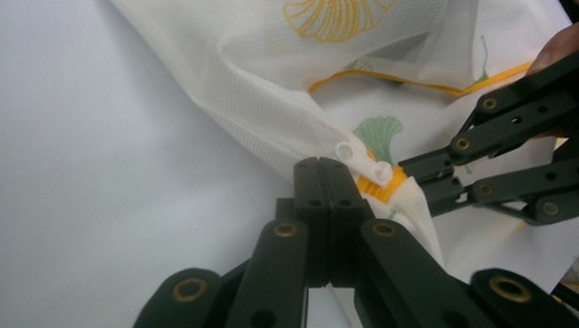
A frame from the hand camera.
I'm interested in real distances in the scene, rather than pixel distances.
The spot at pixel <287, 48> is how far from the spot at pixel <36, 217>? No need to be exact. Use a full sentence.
A straight line from the spot at pixel <36, 217> to the spot at pixel <287, 48> would be 5 inches long.
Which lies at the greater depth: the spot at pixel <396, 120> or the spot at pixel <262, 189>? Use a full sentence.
Comparing the spot at pixel <262, 189> and the spot at pixel <396, 120>, the more distant object is the spot at pixel <396, 120>.
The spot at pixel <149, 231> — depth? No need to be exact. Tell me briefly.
The spot at pixel <149, 231> sits 5 inches from the camera.
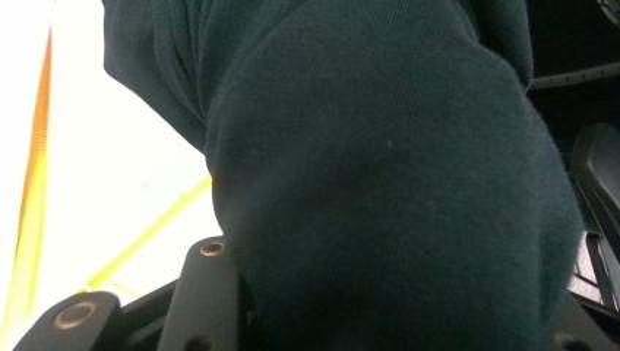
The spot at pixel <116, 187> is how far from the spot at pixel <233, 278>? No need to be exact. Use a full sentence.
A straight line from the spot at pixel <233, 278> to the spot at pixel <116, 187> would be 5 inches long.
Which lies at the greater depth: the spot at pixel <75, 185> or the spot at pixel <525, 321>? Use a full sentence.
Comparing the spot at pixel <525, 321> and the spot at pixel <75, 185>, the more distant object is the spot at pixel <75, 185>.
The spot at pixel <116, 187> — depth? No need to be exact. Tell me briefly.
The spot at pixel <116, 187> sits 7 inches from the camera.
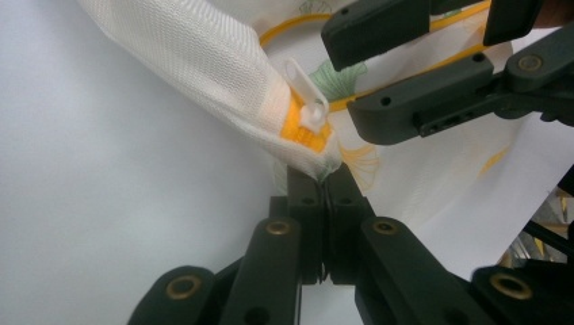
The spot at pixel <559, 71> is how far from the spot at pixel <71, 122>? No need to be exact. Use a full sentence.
A straight line from the spot at pixel <71, 122> to the spot at pixel <559, 71> would be 7 inches long.
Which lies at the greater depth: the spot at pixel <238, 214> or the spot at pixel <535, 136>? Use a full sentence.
Comparing the spot at pixel <535, 136> and the spot at pixel <238, 214>, the more distant object is the spot at pixel <535, 136>.
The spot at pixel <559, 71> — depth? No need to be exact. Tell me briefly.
The spot at pixel <559, 71> sits 4 inches from the camera.
